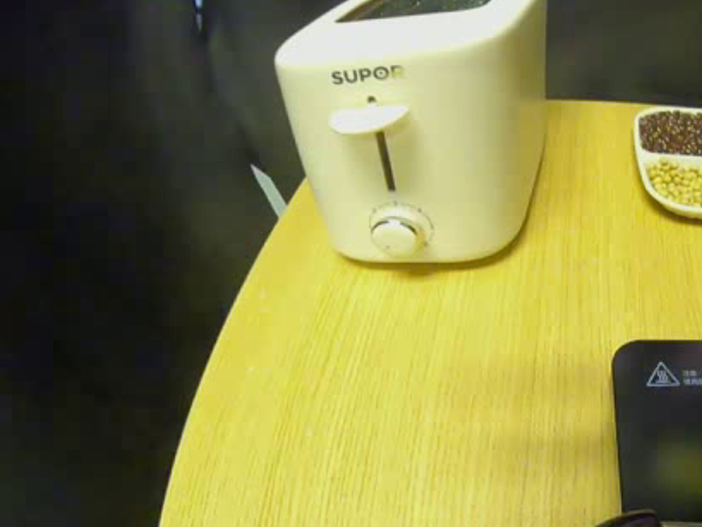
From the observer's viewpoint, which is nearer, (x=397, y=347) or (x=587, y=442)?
(x=587, y=442)

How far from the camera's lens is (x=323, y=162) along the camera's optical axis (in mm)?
295

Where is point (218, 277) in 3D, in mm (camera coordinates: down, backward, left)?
(11, -656, 163)

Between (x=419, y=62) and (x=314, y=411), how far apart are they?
194mm

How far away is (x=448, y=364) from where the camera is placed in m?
0.27

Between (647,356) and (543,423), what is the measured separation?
0.06 m

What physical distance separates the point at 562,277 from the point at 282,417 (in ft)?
0.58

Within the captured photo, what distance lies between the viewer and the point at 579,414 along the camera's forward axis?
0.23m

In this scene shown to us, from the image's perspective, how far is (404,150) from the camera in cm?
26.8

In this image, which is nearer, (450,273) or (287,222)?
(450,273)

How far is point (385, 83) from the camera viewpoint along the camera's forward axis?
245 mm

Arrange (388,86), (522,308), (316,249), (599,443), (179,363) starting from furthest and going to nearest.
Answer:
(179,363), (316,249), (522,308), (388,86), (599,443)

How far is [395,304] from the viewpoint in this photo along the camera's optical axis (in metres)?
0.31

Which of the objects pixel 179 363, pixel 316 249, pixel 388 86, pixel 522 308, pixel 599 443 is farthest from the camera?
pixel 179 363

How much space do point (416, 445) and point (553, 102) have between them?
0.35 meters

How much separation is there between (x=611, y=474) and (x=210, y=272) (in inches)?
21.12

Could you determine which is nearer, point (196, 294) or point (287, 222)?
point (287, 222)

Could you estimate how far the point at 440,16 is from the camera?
245 mm

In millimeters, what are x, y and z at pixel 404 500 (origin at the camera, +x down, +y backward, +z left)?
(119, -228, -17)

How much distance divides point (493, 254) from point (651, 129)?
180 mm

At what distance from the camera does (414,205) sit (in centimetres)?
29.2

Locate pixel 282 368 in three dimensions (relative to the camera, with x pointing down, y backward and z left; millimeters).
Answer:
(62, -306, 41)

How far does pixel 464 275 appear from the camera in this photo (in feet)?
1.03
